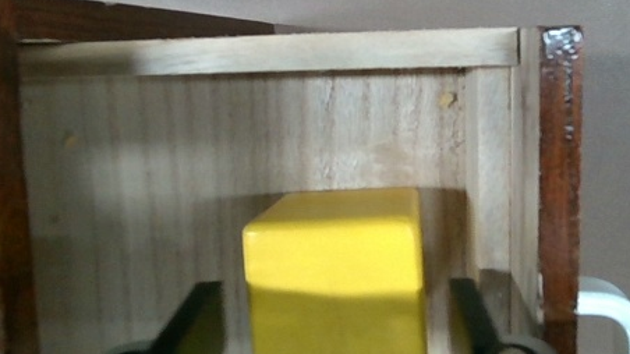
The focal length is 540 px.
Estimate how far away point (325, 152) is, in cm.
18.7
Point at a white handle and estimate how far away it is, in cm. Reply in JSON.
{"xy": [615, 307], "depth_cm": 15.9}
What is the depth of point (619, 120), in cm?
29.6
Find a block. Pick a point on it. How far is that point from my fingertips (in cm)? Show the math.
Where the fingertips would meet: pixel (335, 301), depth ≈ 16.4 cm
Block: pixel (335, 287), depth ≈ 14.7 cm
Forward = object depth - fingertip depth = 14.7 - 16.4 = -1.7 cm
Right of the fingertips ≈ 0.1 cm
Down from the fingertips ≈ -1.0 cm
Distance = sqrt(forward^2 + right^2 + down^2) = sqrt((-1.7)^2 + 0.1^2 + (-1.0)^2) = 2.0 cm
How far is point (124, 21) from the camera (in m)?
0.165
